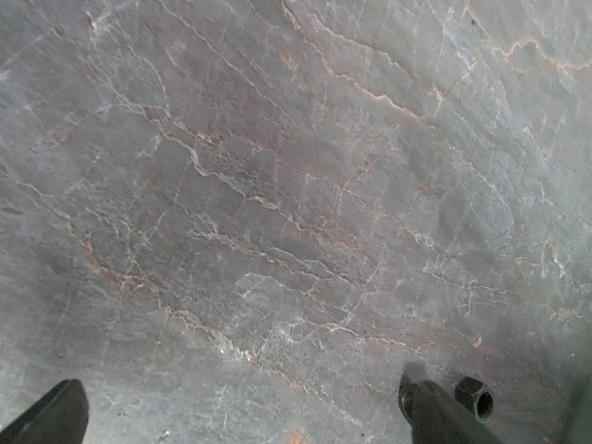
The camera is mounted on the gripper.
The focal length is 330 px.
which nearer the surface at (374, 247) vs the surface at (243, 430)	the surface at (243, 430)
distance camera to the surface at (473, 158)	0.233 metres
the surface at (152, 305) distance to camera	0.126 metres
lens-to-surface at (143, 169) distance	0.124 metres
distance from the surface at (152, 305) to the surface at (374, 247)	0.119 metres
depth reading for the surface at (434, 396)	0.097 metres
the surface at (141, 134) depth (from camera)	0.123 metres
